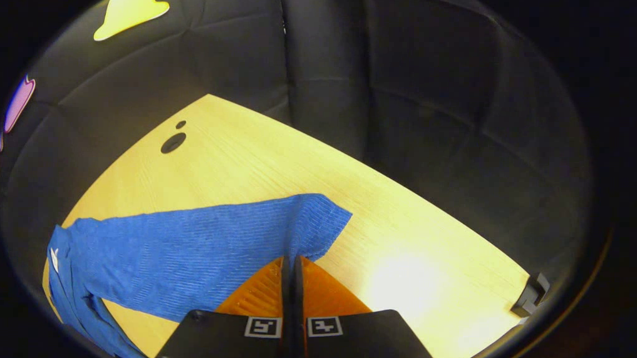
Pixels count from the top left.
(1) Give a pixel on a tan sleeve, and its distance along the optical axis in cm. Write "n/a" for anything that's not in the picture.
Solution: n/a
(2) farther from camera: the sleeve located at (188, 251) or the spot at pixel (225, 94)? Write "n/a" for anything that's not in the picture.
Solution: the spot at pixel (225, 94)
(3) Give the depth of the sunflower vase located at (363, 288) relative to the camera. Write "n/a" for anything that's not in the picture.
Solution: n/a
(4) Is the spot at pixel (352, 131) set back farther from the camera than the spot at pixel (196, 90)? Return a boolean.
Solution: true
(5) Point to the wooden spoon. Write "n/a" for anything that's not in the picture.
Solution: n/a
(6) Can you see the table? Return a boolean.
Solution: true
